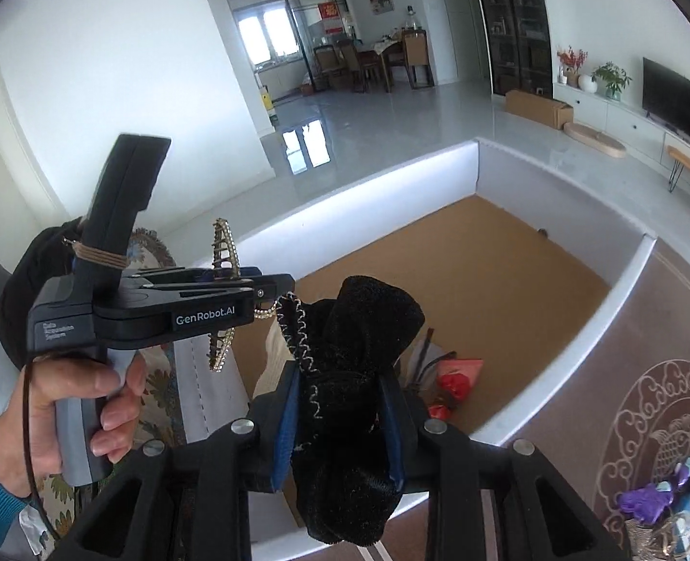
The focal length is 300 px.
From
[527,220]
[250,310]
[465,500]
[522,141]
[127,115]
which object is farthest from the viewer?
[522,141]

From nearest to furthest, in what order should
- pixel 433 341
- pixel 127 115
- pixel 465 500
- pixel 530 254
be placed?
pixel 465 500
pixel 433 341
pixel 530 254
pixel 127 115

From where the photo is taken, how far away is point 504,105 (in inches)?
87.89

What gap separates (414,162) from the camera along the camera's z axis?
376mm

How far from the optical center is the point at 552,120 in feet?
5.983

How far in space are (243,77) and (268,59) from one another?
2037 mm

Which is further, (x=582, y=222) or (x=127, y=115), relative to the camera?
(x=127, y=115)

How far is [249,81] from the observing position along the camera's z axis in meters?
2.545

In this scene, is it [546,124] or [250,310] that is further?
[546,124]

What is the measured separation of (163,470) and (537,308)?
340 mm

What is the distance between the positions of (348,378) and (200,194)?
6.831 ft

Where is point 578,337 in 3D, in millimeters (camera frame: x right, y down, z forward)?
(151, 35, 145)

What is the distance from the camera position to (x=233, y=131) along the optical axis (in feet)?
5.446

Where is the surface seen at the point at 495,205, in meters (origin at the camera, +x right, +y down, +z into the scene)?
(0.235, -0.119, 0.411)

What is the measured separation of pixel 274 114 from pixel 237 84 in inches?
87.46

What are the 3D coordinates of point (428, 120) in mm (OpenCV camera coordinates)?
(770, -1472, 2366)

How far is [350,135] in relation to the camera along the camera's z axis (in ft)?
7.912

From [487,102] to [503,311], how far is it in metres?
3.337

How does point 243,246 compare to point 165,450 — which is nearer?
point 165,450

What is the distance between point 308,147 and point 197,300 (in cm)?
258.5

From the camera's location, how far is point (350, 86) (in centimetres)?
395.9

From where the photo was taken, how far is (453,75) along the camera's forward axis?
130.87 inches

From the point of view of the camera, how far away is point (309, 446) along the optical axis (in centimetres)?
9.3
